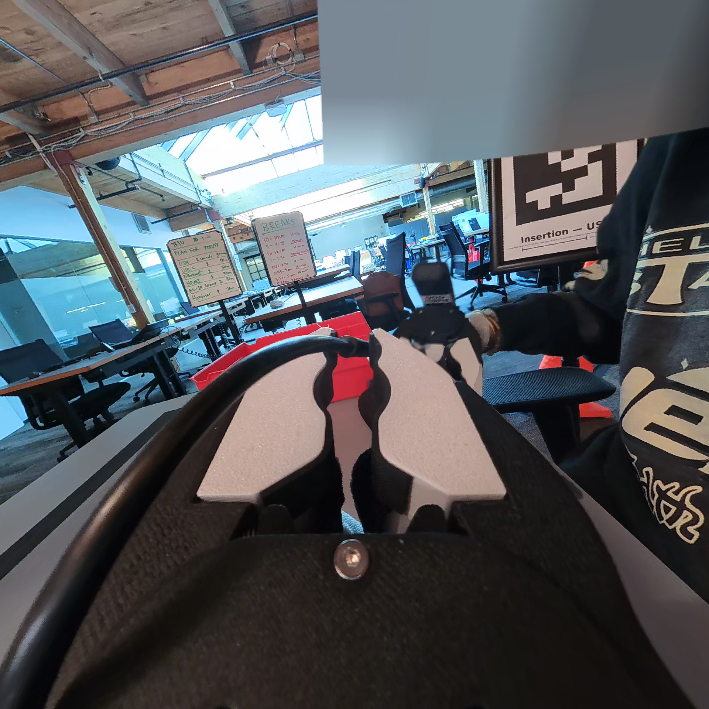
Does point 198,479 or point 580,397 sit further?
point 580,397

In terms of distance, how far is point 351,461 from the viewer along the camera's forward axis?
0.34 metres

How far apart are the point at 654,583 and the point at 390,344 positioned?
8.14 inches

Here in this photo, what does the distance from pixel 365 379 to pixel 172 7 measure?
13.823ft

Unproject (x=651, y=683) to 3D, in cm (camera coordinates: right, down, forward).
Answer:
(4.0, 4.4, 4.0)

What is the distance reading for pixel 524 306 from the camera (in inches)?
16.65

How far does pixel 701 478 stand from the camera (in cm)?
20.3

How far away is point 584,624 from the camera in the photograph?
4.2cm

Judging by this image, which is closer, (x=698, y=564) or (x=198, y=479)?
(x=198, y=479)

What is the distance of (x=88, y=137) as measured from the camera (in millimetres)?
3505

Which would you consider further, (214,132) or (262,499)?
(214,132)

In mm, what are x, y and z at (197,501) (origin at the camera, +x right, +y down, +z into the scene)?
(-33, 31, 62)

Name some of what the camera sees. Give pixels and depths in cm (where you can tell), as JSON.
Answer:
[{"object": "red bin", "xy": [345, 326]}, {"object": "black usb cable", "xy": [215, 387]}, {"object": "grey tabletop", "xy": [96, 475], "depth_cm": 48.0}]

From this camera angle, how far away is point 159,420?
2.115 ft

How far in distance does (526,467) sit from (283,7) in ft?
15.22

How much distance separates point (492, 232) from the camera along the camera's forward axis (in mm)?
595

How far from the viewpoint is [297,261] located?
150.9cm

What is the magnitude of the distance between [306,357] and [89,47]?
4.40 metres
